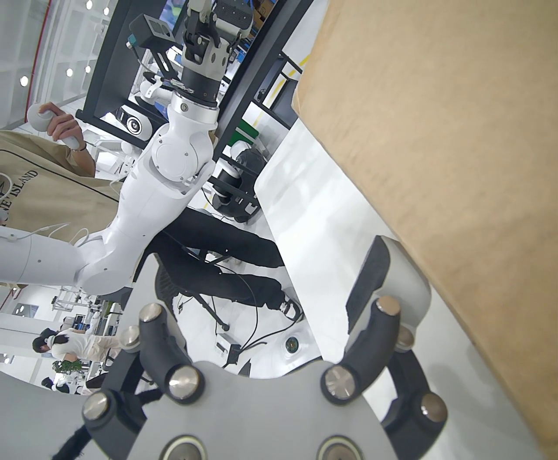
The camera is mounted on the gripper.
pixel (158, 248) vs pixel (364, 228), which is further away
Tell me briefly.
Pixel (158, 248) lies farther out.
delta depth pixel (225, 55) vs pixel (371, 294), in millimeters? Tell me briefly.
211 mm, approximately.
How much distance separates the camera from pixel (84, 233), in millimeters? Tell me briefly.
That's 594 mm.
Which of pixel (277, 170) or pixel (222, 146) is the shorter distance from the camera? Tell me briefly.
That's pixel (277, 170).
